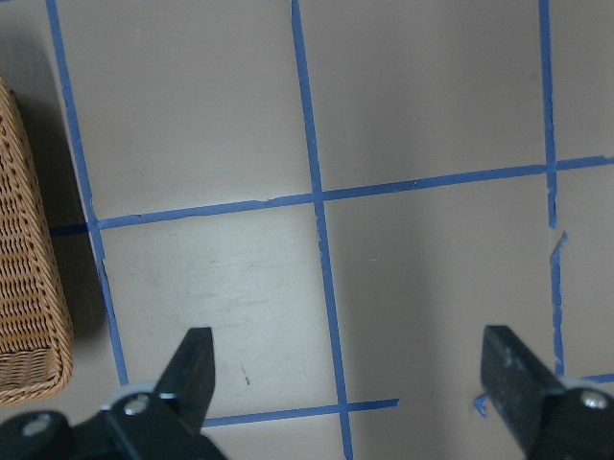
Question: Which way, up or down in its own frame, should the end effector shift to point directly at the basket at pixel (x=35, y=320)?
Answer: Go down.

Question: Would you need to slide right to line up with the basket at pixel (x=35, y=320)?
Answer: nope

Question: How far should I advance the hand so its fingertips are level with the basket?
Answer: Estimated 28.2 cm.

